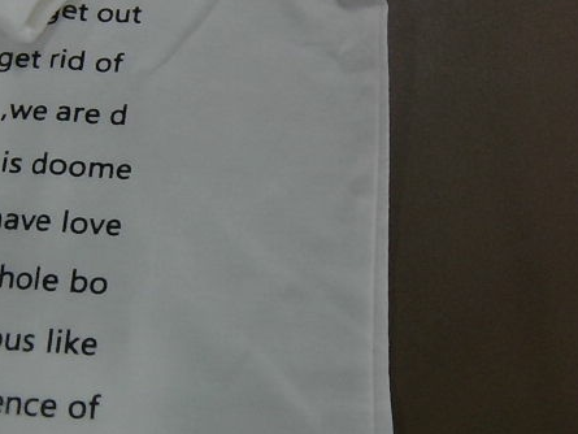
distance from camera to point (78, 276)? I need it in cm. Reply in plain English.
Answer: About 22.5cm from the camera.
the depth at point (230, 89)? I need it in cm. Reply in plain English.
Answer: 24.4cm from the camera.
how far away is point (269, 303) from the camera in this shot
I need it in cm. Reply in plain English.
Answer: Its depth is about 22.5cm.
